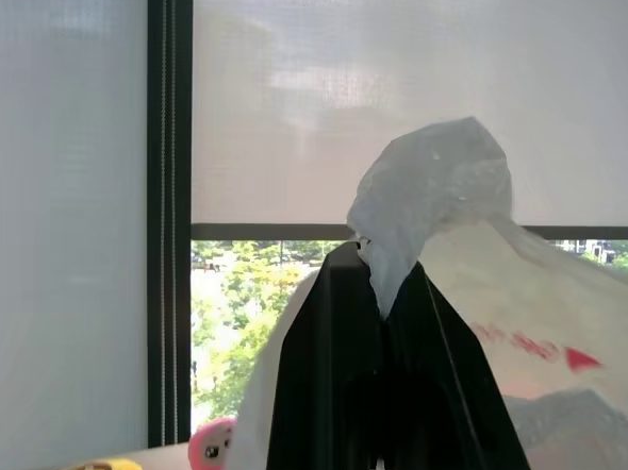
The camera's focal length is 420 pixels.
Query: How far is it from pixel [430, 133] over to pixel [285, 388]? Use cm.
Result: Approximately 6.7 cm.
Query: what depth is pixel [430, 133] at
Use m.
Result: I'd say 0.098 m.
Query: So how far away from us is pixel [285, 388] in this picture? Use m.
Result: I'd say 0.062 m.
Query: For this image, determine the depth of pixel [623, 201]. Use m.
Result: Estimated at 0.866 m.
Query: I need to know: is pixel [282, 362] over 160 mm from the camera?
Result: No
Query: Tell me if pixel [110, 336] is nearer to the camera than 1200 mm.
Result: Yes
